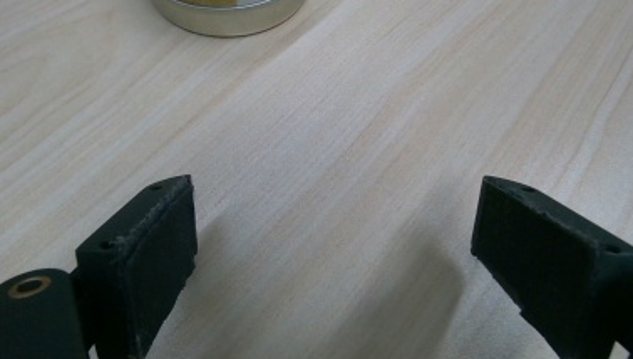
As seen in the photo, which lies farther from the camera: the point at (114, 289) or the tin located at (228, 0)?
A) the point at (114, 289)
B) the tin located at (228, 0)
B) the tin located at (228, 0)
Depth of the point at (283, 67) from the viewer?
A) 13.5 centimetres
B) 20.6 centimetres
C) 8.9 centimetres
A) 13.5 centimetres
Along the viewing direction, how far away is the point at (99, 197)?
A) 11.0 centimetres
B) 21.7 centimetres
A) 11.0 centimetres
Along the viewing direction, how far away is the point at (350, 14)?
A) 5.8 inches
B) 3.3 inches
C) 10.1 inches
A) 5.8 inches
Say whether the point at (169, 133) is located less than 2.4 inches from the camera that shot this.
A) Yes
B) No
B) No
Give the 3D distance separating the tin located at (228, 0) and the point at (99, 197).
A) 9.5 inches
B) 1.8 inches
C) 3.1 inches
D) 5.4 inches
C) 3.1 inches
